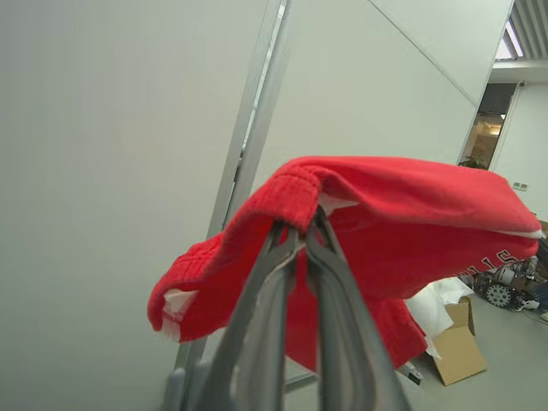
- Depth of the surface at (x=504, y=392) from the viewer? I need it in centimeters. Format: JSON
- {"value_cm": 120.4}
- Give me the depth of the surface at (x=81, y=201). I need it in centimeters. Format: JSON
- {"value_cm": 41.8}
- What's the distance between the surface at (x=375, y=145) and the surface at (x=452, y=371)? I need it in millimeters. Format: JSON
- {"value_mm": 1190}
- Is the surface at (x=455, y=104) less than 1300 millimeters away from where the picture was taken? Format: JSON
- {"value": true}
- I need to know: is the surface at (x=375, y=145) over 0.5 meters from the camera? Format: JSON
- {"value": true}
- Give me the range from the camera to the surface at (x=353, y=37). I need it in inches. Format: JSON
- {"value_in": 23.3}
